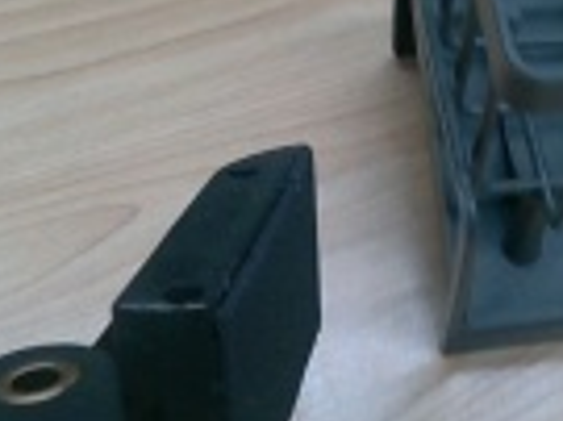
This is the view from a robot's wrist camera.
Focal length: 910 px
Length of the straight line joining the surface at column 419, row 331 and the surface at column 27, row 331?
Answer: 9.0 centimeters
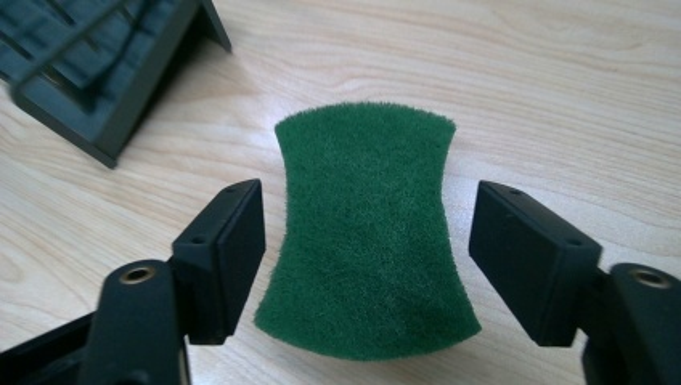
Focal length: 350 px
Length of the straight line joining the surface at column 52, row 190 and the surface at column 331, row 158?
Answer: 15.0 centimeters
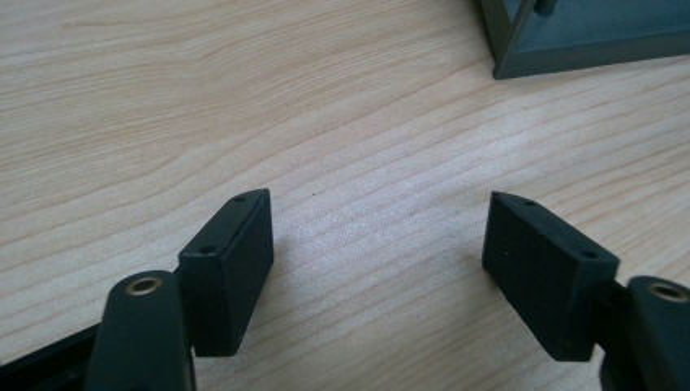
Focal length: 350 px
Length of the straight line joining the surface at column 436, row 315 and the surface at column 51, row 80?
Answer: 17.6 centimeters
